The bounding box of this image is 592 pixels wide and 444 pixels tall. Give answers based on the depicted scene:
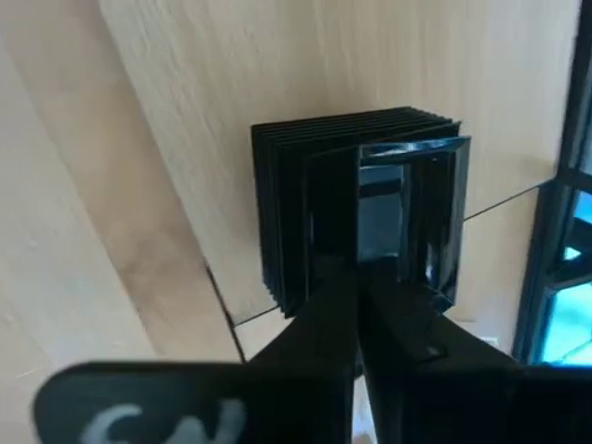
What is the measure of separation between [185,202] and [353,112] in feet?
0.241

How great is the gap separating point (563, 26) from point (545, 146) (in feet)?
0.194

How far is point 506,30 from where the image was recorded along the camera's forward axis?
0.553ft

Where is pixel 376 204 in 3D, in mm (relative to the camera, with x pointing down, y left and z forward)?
(-6, -26, 126)

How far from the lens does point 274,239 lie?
0.452ft

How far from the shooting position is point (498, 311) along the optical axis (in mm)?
342

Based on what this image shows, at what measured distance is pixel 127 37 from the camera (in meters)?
0.120

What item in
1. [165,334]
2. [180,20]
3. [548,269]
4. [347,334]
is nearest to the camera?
[347,334]

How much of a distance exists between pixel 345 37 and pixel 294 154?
0.177ft

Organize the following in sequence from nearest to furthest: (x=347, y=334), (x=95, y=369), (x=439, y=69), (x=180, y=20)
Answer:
(x=95, y=369) < (x=347, y=334) < (x=180, y=20) < (x=439, y=69)

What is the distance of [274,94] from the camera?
143 mm

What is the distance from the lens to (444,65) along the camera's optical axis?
0.164m

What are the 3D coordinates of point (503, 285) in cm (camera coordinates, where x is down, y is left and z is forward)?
(5.3, -17.4, 32.8)

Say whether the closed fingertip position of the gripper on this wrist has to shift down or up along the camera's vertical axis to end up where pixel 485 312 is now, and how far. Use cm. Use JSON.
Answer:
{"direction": "down", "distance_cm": 6.0}

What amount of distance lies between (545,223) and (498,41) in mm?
182

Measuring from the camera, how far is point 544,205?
291 mm

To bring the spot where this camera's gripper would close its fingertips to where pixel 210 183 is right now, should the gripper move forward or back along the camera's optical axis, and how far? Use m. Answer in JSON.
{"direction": "forward", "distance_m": 0.041}

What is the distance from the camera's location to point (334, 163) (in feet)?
0.393

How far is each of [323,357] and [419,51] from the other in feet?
0.454

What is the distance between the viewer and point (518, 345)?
0.369 metres

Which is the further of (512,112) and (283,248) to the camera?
(512,112)

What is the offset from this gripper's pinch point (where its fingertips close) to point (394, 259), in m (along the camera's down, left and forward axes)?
(-0.005, -0.019, 0.027)

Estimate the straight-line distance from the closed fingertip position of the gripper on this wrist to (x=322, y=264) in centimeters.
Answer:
2.3

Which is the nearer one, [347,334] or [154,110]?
[347,334]

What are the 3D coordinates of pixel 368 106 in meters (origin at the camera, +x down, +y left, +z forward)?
(-0.046, -0.029, 0.158)

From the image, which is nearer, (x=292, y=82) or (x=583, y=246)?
(x=292, y=82)

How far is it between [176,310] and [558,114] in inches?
9.08
